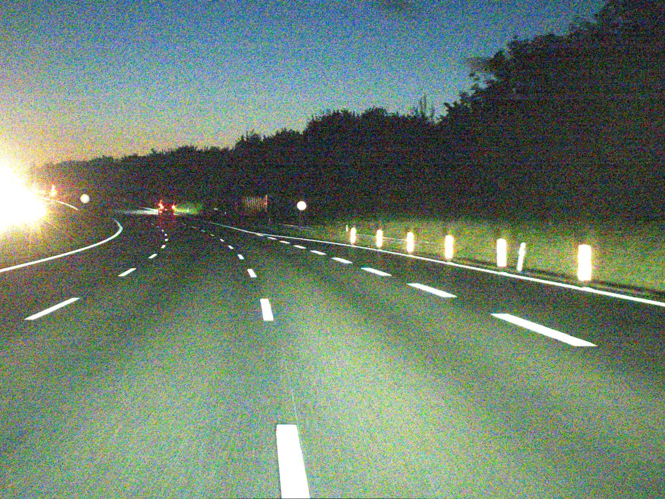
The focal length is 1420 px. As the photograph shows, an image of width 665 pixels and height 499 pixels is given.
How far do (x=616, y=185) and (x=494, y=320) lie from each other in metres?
28.8

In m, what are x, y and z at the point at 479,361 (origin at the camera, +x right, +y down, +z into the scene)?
(1.63, 1.23, 15.85)

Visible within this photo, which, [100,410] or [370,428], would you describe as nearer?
[370,428]

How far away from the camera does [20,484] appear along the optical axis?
8358 mm

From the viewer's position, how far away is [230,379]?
14048 millimetres

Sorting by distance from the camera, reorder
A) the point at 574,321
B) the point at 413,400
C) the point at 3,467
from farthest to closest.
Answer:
the point at 574,321 → the point at 413,400 → the point at 3,467

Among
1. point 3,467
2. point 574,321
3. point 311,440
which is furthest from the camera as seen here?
point 574,321

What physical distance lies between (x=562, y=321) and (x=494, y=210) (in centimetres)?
4773

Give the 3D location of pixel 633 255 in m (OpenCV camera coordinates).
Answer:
(9.69, 0.21, 45.97)

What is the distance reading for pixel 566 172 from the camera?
57.2 meters

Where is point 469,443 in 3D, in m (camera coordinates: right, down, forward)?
(0.96, 1.36, 10.03)

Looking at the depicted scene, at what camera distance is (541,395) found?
12.8 metres

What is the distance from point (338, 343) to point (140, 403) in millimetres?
6432

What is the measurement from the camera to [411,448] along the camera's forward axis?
9.97 m

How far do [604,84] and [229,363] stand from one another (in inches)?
1868

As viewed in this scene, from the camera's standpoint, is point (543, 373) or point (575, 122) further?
point (575, 122)

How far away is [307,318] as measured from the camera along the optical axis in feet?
75.3

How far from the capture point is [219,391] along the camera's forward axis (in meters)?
13.2

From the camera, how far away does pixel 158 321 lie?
2178cm

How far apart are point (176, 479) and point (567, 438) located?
3.13 m

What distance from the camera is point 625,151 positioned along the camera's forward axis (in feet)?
145

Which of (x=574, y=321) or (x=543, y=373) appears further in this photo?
(x=574, y=321)

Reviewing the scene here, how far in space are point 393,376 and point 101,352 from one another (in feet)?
13.4
